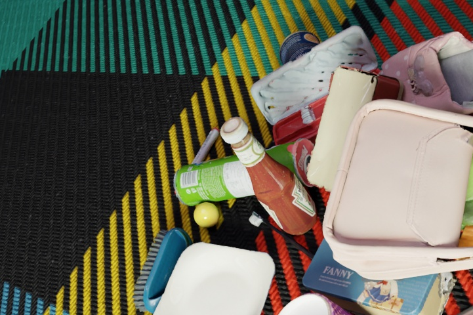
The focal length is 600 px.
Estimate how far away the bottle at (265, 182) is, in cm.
80.8
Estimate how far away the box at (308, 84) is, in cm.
93.3
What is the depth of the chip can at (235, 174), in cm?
93.1
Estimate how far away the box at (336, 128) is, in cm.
82.4
